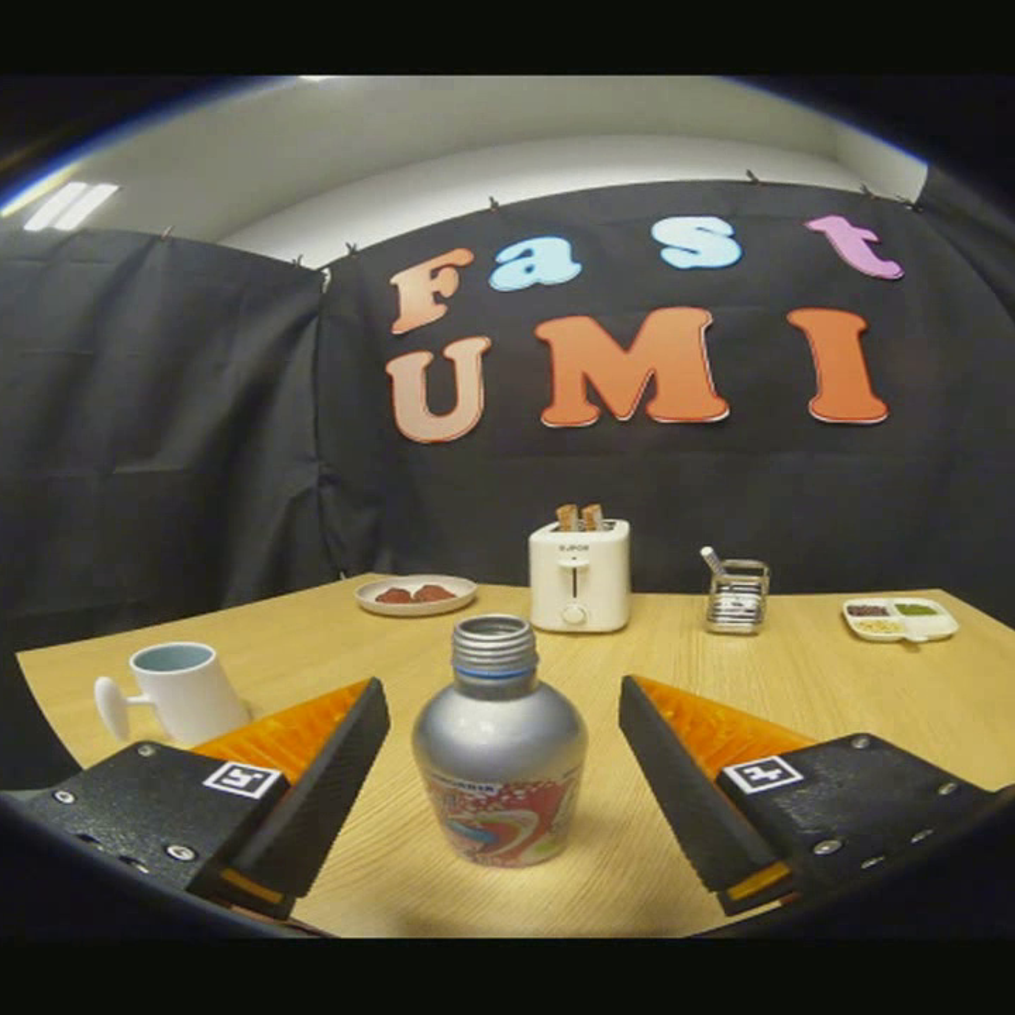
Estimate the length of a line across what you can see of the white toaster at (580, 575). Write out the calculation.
Actual size ≈ 13.0 cm
Edges: (530, 575), (628, 575)
Size in the image = 628 - 530 = 98 px
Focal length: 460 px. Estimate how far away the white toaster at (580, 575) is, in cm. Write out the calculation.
Distance from the camera = focal length · actual size / size in the image = 460 · 13.0 / 98 = 61.0 cm
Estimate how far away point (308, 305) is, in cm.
108.6
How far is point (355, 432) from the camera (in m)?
1.119
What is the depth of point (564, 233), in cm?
80.9
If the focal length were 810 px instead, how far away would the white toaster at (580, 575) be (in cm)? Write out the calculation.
Distance from the camera = focal length · actual size / size in the image = 810 · 13.0 / 98 = 107.4 cm
